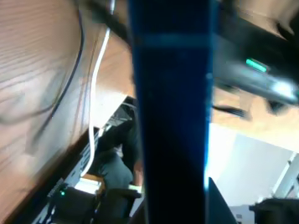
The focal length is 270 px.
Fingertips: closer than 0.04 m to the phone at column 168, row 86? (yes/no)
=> no
